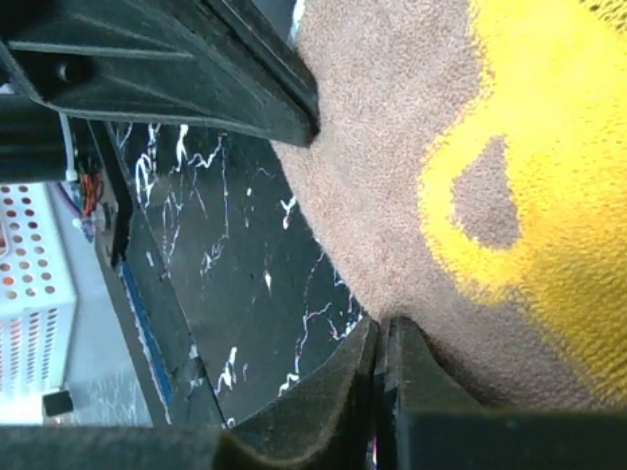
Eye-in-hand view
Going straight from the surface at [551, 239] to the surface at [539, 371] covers 1.0 inches.
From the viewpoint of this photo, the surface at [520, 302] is 4.0 inches away.
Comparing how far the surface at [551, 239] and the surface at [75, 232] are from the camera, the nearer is the surface at [551, 239].
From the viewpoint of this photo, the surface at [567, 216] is 3.6 inches away.
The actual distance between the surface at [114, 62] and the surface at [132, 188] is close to 8.6 inches.
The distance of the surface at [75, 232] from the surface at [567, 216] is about 22.2 inches.
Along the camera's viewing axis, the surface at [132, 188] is 15.3 inches out.
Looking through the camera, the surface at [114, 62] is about 7.0 inches away.
